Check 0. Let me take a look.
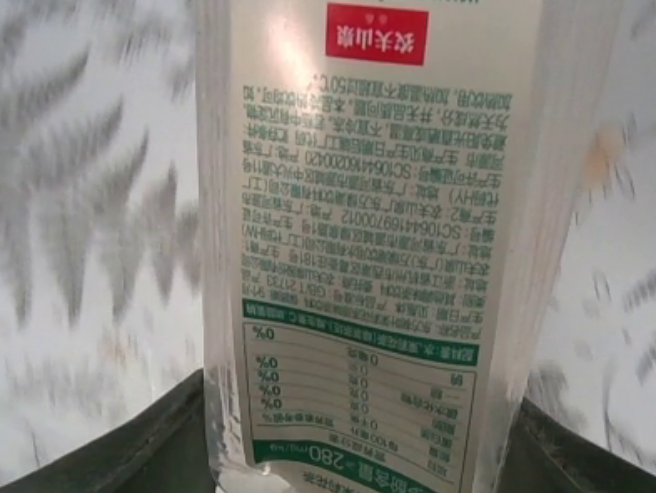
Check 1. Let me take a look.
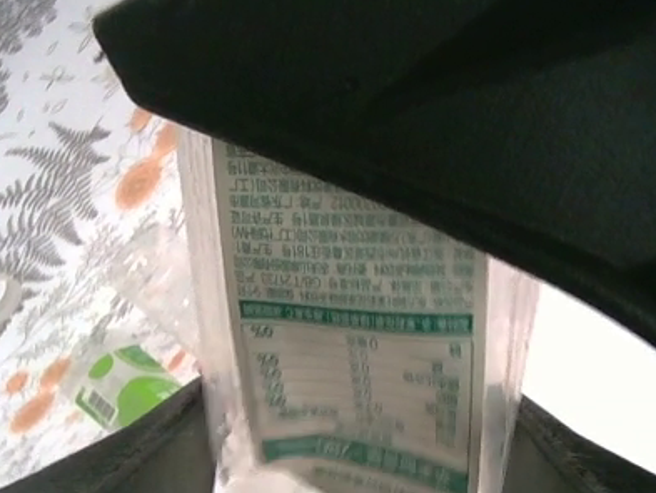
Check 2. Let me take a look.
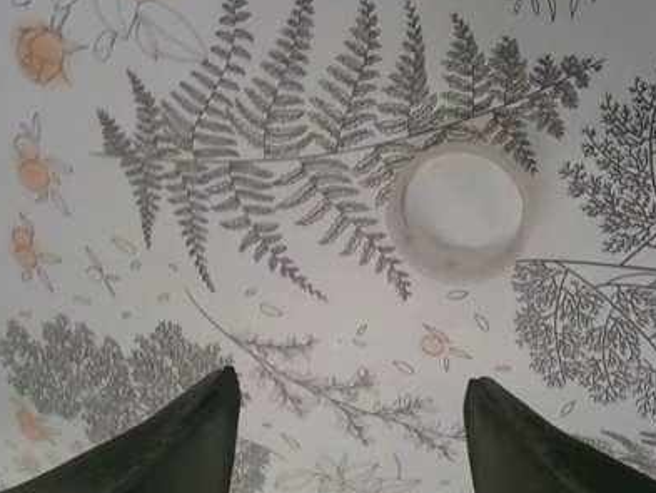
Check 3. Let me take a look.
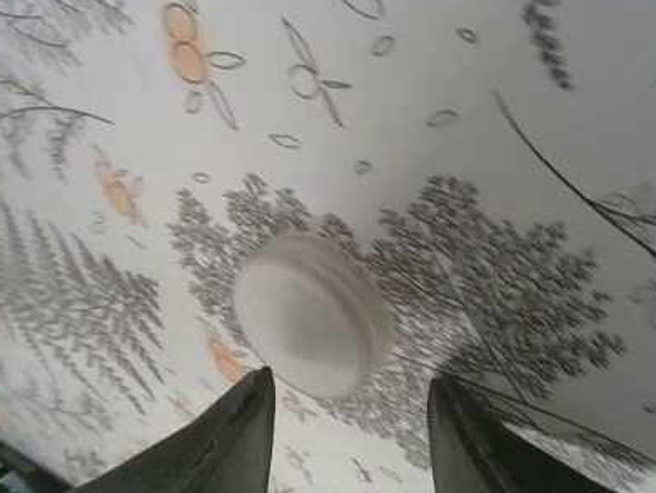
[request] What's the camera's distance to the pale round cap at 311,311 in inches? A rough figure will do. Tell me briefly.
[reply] Maybe 6 inches.
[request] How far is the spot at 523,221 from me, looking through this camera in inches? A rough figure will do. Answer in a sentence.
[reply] It's about 4 inches away.
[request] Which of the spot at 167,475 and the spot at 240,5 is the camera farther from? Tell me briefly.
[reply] Probably the spot at 240,5.
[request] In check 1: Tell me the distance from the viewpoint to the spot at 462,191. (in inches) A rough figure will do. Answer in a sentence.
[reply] The camera is 3 inches from the spot at 462,191.
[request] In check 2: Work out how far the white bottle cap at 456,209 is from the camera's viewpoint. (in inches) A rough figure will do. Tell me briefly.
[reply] Looks like 8 inches.
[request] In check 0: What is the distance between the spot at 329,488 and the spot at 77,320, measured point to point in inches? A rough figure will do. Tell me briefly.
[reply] Around 6 inches.
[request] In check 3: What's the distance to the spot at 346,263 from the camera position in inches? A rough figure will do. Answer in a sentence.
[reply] It's 6 inches away.
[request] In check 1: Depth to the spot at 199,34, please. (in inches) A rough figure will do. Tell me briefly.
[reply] Maybe 3 inches.
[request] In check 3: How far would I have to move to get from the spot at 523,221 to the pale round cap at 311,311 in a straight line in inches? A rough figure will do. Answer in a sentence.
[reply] I'd say 2 inches.
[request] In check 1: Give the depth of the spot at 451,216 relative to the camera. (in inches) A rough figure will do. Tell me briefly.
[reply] Estimated at 3 inches.
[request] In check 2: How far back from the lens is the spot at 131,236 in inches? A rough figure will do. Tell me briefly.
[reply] Somewhere near 10 inches.
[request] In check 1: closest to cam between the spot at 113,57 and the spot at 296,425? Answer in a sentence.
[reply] That would be the spot at 113,57.
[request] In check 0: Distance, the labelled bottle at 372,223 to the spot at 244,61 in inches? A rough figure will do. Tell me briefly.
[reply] Roughly 1 inch in a straight line.
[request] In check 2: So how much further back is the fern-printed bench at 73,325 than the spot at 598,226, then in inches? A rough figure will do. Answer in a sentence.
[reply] Depth difference is 3 inches.
